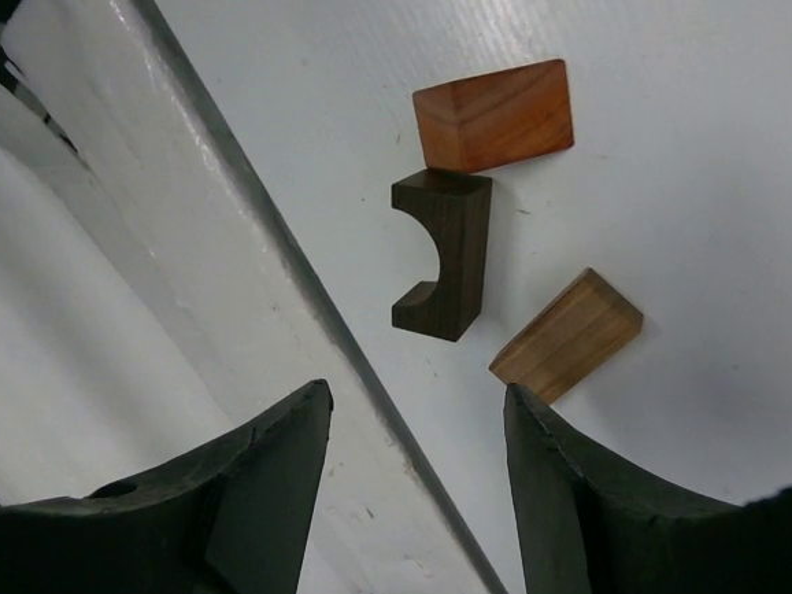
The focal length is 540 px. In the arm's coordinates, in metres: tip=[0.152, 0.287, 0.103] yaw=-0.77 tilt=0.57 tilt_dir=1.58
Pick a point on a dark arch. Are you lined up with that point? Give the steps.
Dark arch: at (446, 254)
Spot straight below the gripper: (514, 277)
Error right in the image: about -0.019 m
Error up in the image: about 0.017 m
Image right, in the arm's axes = (cos(yaw), sin(yaw)) = (cos(-0.77), sin(-0.77)) = (0.718, -0.696)
Image up, in the arm's axes = (-sin(yaw), cos(yaw)) = (0.696, 0.718)
Move = error right * image right + error up * image up = -0.019 * (0.718, -0.696) + 0.017 * (0.696, 0.718) = (-0.002, 0.025) m
New position = tip + move = (0.152, 0.287) + (-0.002, 0.025) = (0.150, 0.312) m
Distance to move = sqrt((-0.002)^2 + 0.025^2) = 0.025 m
Lined up (within 0.02 m)? 0.025 >= 0.02, so no
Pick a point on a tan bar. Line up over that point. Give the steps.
Tan bar: at (567, 335)
Spot straight below the gripper: (514, 277)
Error right in the image: about 0.026 m
Error up in the image: about -0.015 m
Image right, in the arm's axes = (cos(yaw), sin(yaw)) = (cos(-0.77), sin(-0.77)) = (0.718, -0.696)
Image up, in the arm's axes = (-sin(yaw), cos(yaw)) = (0.696, 0.718)
Move = error right * image right + error up * image up = 0.026 * (0.718, -0.696) + (-0.015) * (0.696, 0.718) = (0.008, -0.029) m
New position = tip + move = (0.152, 0.287) + (0.008, -0.029) = (0.160, 0.258) m
Distance to move = sqrt(0.008^2 + (-0.029)^2) = 0.030 m
Lined up already (within 0.02 m)? 0.030 >= 0.02, so no
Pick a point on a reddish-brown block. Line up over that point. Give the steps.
Reddish-brown block: at (495, 114)
Spot straight below the gripper: (514, 277)
Error right in the image: about -0.004 m
Error up in the image: about 0.064 m
Image right, in the arm's axes = (cos(yaw), sin(yaw)) = (cos(-0.77), sin(-0.77)) = (0.718, -0.696)
Image up, in the arm's axes = (-sin(yaw), cos(yaw)) = (0.696, 0.718)
Move = error right * image right + error up * image up = -0.004 * (0.718, -0.696) + 0.064 * (0.696, 0.718) = (0.042, 0.049) m
New position = tip + move = (0.152, 0.287) + (0.042, 0.049) = (0.194, 0.336) m
Distance to move = sqrt(0.042^2 + 0.049^2) = 0.065 m
Lined up already (within 0.02 m)? 0.065 >= 0.02, so no
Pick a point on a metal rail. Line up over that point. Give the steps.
Metal rail: at (259, 233)
Spot straight below the gripper: (514, 277)
Error right in the image: about -0.129 m
Error up in the image: about 0.003 m
Image right, in the arm's axes = (cos(yaw), sin(yaw)) = (cos(-0.77), sin(-0.77)) = (0.718, -0.696)
Image up, in the arm's axes = (-sin(yaw), cos(yaw)) = (0.696, 0.718)
Move = error right * image right + error up * image up = -0.129 * (0.718, -0.696) + 0.003 * (0.696, 0.718) = (-0.091, 0.092) m
New position = tip + move = (0.152, 0.287) + (-0.091, 0.092) = (0.061, 0.379) m
Distance to move = sqrt((-0.091)^2 + 0.092^2) = 0.129 m
Lined up already (within 0.02 m)? 0.129 >= 0.02, so no
